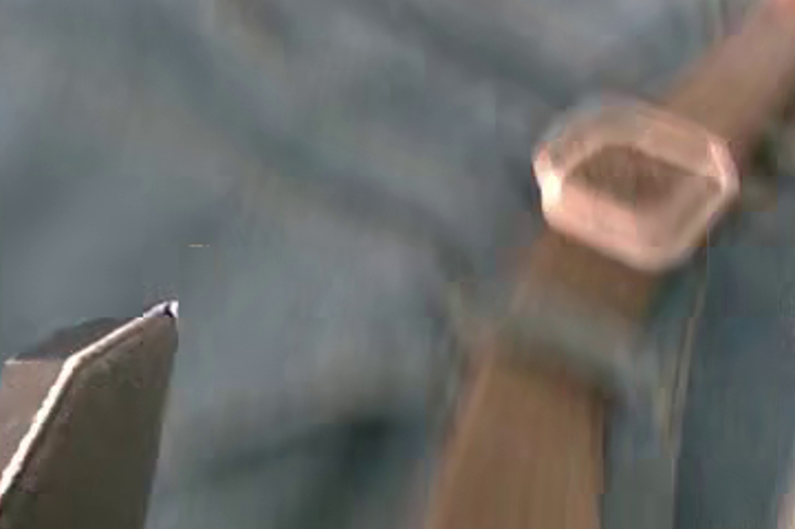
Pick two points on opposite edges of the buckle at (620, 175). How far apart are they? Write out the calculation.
Real size ~ 5.1 cm
Opposite edges: (543, 138), (714, 220)
Apparent size = sqrt((714 - 543)**2 + (220 - 138)**2) = 190 px
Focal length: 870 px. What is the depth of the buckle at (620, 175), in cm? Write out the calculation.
Depth = focal length * real size / apparent size = 870 * 5.1 / 190 = 23.4 cm
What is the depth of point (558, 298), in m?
0.205
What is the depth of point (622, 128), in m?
0.243
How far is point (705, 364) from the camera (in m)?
0.218
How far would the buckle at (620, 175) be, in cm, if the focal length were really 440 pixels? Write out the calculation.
Depth = focal length * real size / apparent size = 440 * 5.1 / 190 = 11.8 cm
